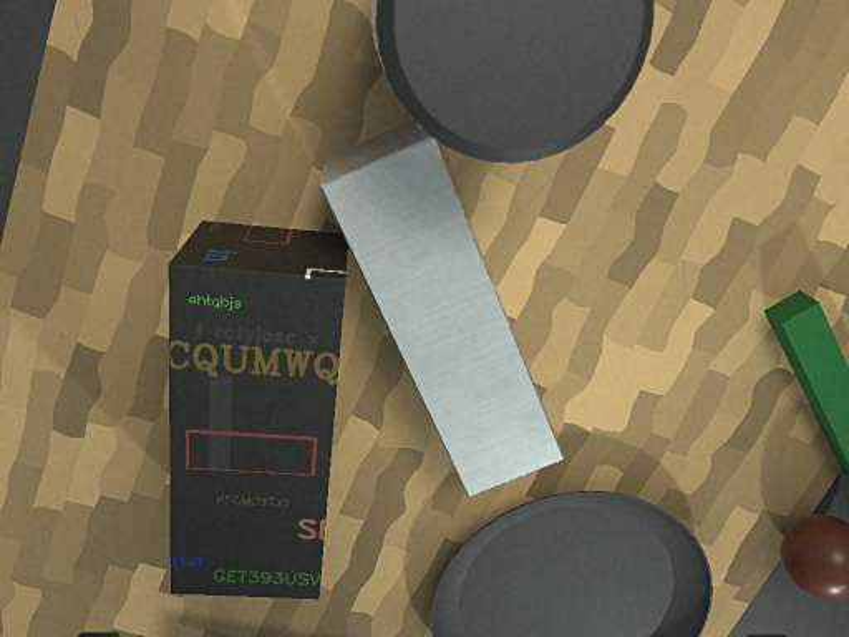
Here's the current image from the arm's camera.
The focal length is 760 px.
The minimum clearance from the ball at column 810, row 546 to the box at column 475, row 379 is 15 centimeters.
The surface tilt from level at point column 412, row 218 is 0 deg.
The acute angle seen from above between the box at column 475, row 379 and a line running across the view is 67 deg.
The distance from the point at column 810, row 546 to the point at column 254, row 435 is 27 centimeters.
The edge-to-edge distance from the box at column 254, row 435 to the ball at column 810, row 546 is 22 centimeters.
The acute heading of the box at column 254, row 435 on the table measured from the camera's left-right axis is 83 deg.
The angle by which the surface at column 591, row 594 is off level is 0 deg.
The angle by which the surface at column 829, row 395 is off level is 1 deg.
